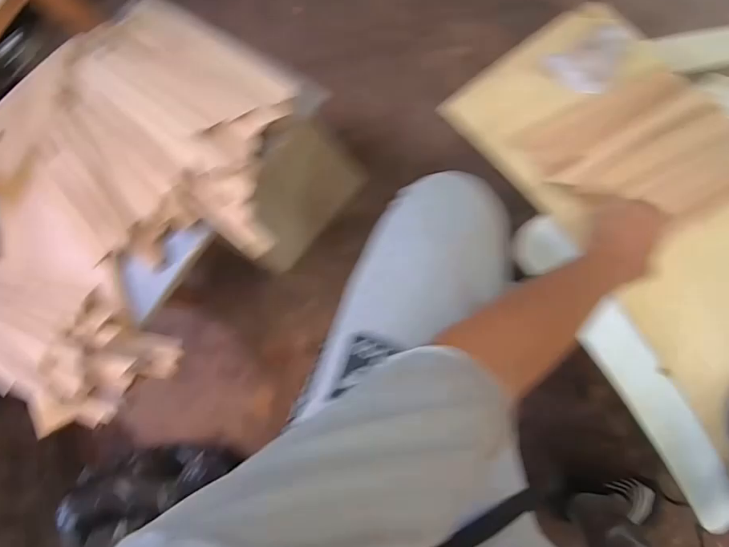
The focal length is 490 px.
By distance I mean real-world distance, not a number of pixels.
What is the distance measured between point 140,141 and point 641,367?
72.2cm

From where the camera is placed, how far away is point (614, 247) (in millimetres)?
494

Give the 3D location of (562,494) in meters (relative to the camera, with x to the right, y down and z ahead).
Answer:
(0.398, 0.417, 0.844)

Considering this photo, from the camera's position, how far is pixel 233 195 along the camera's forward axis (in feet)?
1.984

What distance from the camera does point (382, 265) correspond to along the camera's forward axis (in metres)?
0.493

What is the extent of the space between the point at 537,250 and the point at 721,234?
265mm

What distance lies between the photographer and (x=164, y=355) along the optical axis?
578mm

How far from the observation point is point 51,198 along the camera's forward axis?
26.29 inches

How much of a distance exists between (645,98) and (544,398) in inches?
23.19

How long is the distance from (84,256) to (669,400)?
833 millimetres

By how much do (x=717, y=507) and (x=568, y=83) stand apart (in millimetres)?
595

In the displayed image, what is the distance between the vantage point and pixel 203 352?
112.1 cm

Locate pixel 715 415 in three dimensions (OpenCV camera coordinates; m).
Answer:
(0.464, 0.158, 0.507)

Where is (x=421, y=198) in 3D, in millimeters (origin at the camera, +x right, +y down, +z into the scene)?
(59, -79, 509)

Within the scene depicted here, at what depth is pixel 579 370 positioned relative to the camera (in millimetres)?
907

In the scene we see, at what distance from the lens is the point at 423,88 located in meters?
1.239

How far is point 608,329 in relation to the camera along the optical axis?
1.818 feet
